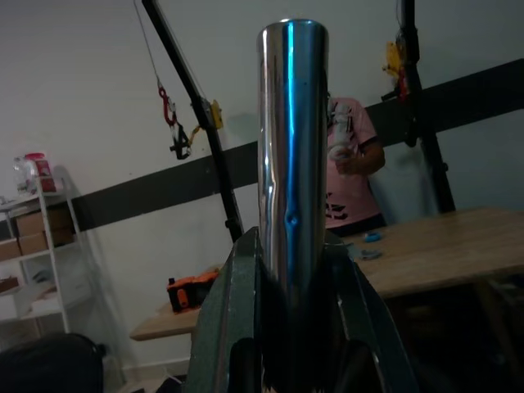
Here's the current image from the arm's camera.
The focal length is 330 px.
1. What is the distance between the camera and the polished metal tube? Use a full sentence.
The polished metal tube has a depth from the camera of 77 millimeters.
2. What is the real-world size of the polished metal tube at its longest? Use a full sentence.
The length of the polished metal tube is about 70 millimeters.
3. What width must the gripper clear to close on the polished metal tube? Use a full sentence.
Side to side, the width of the polished metal tube is about 16 millimeters.
